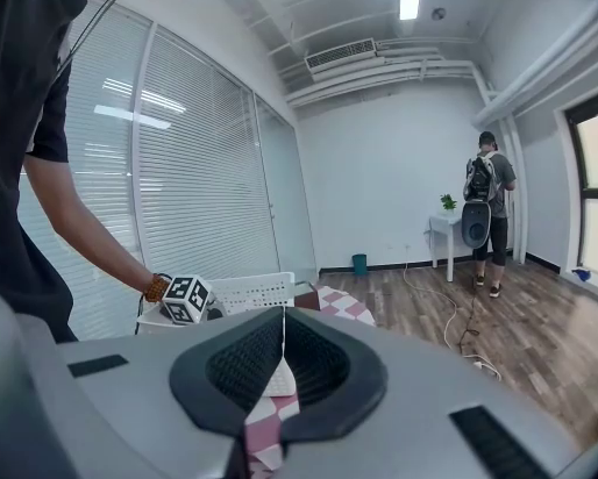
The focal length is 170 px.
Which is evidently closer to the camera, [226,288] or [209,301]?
[209,301]

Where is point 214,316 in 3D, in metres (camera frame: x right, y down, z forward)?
(-0.211, 0.200, 0.403)

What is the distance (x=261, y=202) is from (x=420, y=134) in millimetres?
2405

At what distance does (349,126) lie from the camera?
2.25 m

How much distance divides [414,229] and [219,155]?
2.57 meters

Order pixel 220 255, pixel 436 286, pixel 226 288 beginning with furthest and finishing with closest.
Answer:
pixel 436 286, pixel 220 255, pixel 226 288

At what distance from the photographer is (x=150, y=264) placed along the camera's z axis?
597 mm

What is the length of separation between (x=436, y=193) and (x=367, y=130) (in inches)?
52.43

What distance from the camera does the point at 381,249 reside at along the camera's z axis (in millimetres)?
2510

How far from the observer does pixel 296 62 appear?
1835 millimetres

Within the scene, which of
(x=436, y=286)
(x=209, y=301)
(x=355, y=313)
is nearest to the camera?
(x=209, y=301)

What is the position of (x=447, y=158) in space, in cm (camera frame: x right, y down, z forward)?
(209.6, -107.7, 191.3)

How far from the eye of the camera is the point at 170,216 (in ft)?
2.29

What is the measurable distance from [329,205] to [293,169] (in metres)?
0.78

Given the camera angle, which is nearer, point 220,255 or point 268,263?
point 220,255

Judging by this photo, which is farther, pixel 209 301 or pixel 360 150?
pixel 360 150

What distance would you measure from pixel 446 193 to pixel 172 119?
305.7 centimetres

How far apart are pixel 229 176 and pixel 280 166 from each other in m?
0.87

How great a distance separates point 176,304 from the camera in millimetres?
293

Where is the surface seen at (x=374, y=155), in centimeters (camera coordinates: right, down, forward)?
(108.2, -117.9, 224.1)

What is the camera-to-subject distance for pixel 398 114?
6.530ft

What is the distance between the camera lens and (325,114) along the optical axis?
7.557 ft

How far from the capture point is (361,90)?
6.757 feet
